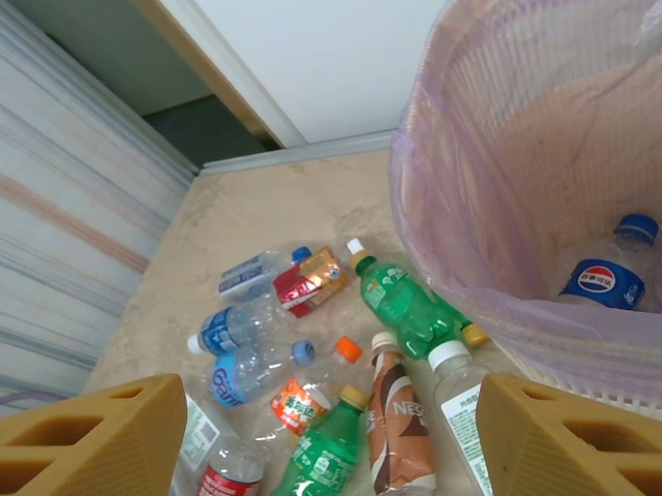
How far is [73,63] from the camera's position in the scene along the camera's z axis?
771 mm

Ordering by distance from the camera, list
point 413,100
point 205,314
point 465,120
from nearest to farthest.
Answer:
point 413,100, point 465,120, point 205,314

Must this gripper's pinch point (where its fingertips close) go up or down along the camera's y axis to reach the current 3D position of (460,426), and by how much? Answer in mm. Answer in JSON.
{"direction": "down", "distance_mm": 126}

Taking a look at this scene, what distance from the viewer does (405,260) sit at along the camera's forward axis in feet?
1.735

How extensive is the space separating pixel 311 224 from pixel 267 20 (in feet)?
1.090

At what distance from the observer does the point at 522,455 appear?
0.240 ft

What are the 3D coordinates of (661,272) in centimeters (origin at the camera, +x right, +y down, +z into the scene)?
(30.1, 2.4, 36.6)

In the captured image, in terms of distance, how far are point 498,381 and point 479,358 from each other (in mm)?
353

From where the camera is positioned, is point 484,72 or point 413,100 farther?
point 484,72

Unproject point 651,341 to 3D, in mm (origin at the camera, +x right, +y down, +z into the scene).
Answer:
(86, 26, 108)

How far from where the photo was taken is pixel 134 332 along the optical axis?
2.496 ft

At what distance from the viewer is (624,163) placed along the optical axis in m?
0.339

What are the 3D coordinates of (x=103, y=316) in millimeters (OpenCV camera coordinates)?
(-471, 149, 848)

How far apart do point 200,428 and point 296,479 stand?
0.173 m

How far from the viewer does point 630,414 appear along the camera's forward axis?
7.1cm

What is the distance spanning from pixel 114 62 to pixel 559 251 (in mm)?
3669

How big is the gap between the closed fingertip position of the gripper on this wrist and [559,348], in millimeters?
73

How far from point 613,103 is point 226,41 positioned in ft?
2.040

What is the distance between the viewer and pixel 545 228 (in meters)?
0.393

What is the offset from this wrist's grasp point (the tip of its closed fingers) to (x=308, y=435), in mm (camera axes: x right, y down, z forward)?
(-21, 158, 316)

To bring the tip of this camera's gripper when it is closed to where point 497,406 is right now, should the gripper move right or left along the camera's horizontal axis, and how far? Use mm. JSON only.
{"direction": "right", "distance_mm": 34}

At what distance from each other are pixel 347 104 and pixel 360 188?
7.98 inches

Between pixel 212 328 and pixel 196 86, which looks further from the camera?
pixel 196 86

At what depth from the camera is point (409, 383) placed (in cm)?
41.1

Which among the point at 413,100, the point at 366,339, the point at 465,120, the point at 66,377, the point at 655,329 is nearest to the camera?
the point at 655,329

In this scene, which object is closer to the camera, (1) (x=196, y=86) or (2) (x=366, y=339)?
(2) (x=366, y=339)

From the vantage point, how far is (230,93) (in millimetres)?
816
